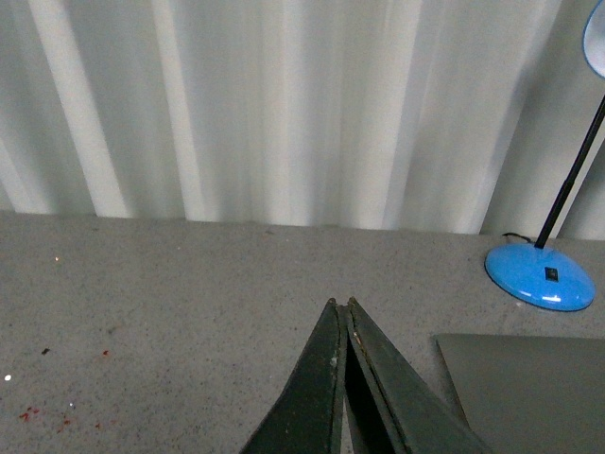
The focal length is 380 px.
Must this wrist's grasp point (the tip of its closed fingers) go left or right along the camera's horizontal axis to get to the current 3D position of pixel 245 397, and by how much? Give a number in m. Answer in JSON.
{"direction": "left", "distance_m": 0.063}

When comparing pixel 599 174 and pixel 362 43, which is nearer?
pixel 362 43

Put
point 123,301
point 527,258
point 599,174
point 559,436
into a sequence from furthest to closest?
point 599,174 > point 527,258 > point 123,301 > point 559,436

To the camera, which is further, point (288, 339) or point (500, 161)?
point (500, 161)

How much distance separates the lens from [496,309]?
482 millimetres

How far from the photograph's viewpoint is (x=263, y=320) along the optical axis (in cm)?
44.8

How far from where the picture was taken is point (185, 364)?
0.389m

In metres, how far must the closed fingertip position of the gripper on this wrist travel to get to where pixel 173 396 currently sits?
0.316

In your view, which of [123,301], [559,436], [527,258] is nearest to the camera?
[559,436]

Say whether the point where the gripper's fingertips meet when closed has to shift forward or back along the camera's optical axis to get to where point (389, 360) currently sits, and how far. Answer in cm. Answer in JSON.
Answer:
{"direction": "back", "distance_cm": 2.7}

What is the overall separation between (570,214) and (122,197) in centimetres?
76.3

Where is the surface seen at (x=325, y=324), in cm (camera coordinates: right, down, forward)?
(0.5, 2.1, 8.5)

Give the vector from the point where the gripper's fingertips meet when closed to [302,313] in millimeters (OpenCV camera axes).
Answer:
(-8, 77, 360)

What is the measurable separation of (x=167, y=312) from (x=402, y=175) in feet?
1.280

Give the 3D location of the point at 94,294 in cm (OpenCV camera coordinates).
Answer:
(-26.3, 7.8, 47.4)

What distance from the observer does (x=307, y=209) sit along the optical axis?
628 mm

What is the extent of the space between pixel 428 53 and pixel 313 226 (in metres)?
0.308

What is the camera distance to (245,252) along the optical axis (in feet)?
1.871

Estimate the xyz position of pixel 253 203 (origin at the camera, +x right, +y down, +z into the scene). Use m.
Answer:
(-0.083, -0.049, 0.648)

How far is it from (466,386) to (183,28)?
532 mm

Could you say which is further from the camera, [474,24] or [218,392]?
[474,24]

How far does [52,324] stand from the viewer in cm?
42.7

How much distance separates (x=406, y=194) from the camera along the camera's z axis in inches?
24.46

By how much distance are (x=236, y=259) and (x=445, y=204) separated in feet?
1.189

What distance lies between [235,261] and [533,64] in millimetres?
485

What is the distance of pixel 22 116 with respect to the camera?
0.567 meters

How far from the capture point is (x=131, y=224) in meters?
0.625
